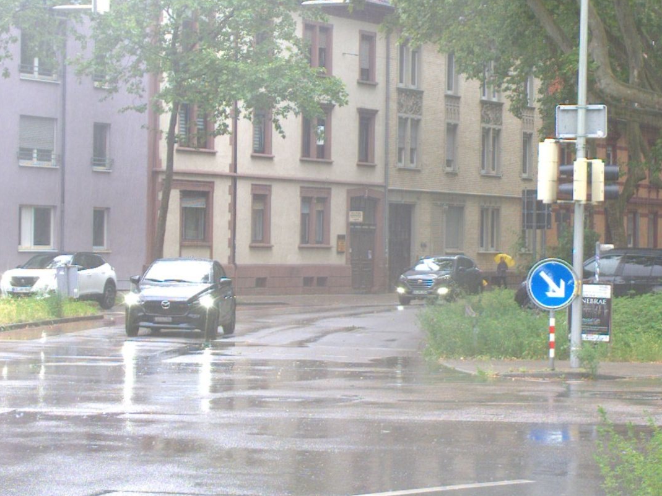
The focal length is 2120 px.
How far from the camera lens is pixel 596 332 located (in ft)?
97.7

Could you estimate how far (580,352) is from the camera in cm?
3205

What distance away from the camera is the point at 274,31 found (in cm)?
6863

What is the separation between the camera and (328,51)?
67.1m

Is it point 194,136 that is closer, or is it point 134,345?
point 134,345

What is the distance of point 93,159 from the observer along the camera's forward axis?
69.4 metres

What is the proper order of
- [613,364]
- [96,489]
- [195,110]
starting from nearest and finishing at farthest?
[96,489] < [613,364] < [195,110]

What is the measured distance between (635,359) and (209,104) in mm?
34193

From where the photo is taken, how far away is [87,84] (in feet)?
227

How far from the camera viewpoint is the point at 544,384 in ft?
90.6

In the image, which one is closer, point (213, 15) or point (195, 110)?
point (195, 110)

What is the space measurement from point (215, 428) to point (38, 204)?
51.7 m

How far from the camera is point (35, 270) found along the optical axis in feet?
183

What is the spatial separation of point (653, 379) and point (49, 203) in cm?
4243

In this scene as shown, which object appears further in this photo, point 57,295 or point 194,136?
point 194,136

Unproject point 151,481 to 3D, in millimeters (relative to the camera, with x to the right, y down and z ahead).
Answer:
(-1089, 1411, 12859)

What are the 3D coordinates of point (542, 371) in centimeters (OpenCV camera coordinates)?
(274, 159, 2750)

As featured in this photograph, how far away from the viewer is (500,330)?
107 feet

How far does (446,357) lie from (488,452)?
209 inches

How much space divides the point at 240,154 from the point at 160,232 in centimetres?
550

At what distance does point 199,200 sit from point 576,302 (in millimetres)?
47646

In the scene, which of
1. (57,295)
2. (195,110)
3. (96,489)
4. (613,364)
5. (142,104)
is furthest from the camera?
(142,104)

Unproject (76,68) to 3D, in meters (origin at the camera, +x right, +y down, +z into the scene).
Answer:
(-6.75, -4.72, 56.23)
